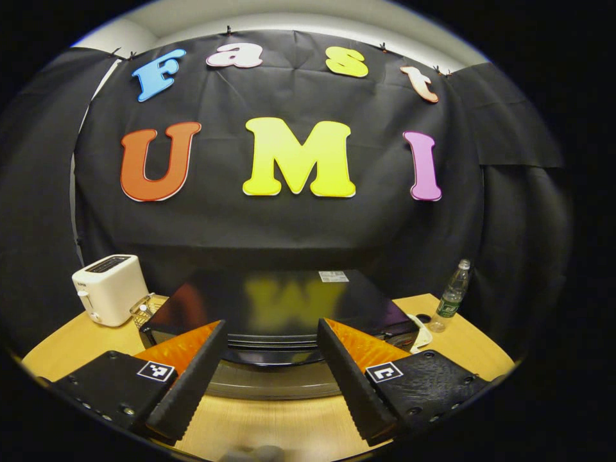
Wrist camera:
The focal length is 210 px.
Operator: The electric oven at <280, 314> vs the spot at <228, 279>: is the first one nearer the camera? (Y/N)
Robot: Y
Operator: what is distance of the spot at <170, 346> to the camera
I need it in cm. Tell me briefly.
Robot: From where the picture was taken, the spot at <170, 346> is about 7.6 cm away.
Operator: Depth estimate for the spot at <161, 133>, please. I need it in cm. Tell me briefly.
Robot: The spot at <161, 133> sits 43.3 cm from the camera.
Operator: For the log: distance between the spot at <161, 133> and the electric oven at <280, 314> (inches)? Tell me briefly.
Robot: The estimated distance from the electric oven at <280, 314> to the spot at <161, 133> is 25.3 in.
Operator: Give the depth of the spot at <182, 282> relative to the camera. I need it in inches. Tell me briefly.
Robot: Relative to the camera, the spot at <182, 282> sits at a depth of 19.5 in.
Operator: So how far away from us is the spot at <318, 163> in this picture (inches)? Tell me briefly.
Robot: Looking through the camera, the spot at <318, 163> is about 20.9 in away.
